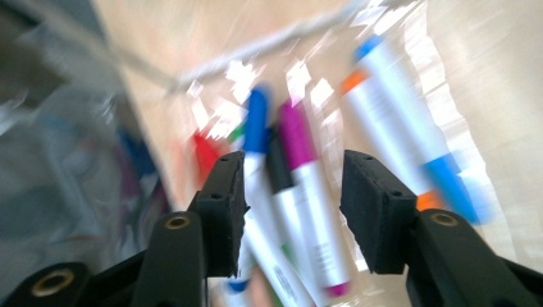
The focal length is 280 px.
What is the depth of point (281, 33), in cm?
20.6
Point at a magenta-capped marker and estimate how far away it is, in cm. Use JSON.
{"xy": [295, 133], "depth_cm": 18.9}
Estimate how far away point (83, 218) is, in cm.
24.1
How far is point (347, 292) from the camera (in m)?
0.19
